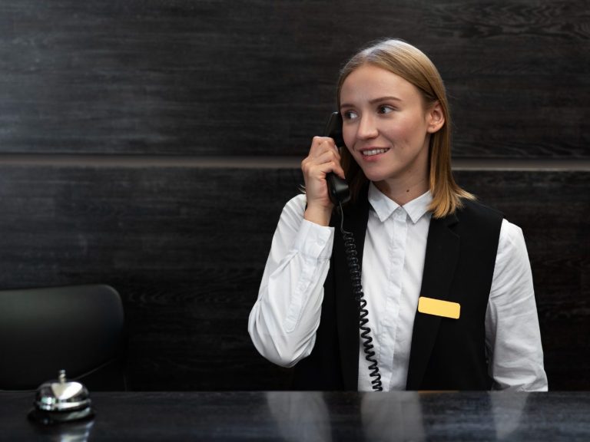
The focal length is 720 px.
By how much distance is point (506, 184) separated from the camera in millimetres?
2301

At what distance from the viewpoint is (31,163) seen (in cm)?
228

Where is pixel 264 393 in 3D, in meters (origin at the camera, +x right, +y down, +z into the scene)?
(-0.05, 0.29, 1.22)

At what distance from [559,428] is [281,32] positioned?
1551mm

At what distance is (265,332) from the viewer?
5.20ft

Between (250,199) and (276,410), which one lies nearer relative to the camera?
(276,410)

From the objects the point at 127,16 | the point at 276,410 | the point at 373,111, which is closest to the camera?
the point at 276,410

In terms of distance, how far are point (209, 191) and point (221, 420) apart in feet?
4.22

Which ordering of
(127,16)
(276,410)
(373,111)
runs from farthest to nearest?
1. (127,16)
2. (373,111)
3. (276,410)

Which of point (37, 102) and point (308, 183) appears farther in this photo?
point (37, 102)

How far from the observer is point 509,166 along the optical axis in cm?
232

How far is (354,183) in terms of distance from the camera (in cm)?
181

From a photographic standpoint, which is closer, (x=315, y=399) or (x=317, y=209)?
(x=315, y=399)

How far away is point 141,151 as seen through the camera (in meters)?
2.27

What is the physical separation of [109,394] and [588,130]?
1.75 m

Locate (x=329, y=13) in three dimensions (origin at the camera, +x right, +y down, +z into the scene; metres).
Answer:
(0.11, -0.65, 2.24)

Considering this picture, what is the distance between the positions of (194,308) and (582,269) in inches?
49.9

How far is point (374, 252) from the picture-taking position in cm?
173

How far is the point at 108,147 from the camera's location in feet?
7.43

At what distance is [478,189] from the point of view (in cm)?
230

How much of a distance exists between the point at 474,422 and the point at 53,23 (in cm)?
179

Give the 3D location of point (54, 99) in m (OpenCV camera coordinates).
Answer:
(-0.75, -0.38, 2.25)

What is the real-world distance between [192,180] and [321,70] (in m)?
0.54
